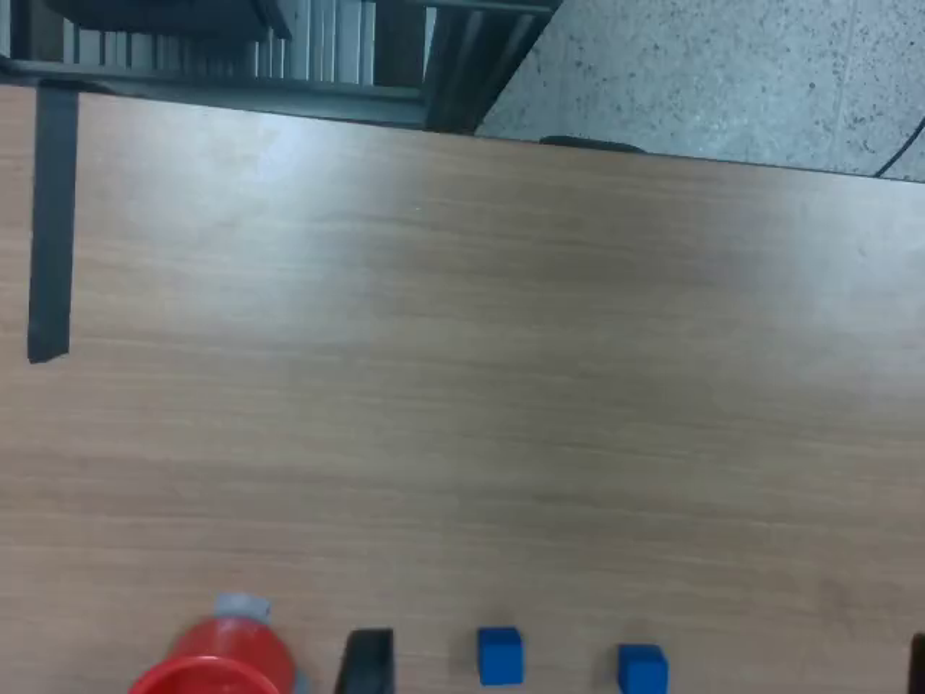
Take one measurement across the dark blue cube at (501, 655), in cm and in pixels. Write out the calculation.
True size ≈ 2.6 cm
Edge pixels: (479, 657), (523, 655)
Apparent size = √((523 − 479)² + (657 − 655)²) = 44 px
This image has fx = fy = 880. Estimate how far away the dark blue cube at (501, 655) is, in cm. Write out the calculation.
Depth = focal length × true size / apparent size = 880 × 2.6 / 44 = 52.0 cm
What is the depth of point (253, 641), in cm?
51.9
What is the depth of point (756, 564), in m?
0.57
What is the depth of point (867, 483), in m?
0.57
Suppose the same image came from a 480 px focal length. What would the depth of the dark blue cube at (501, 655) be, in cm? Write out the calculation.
Depth = focal length × true size / apparent size = 480 × 2.6 / 44 = 28.4 cm
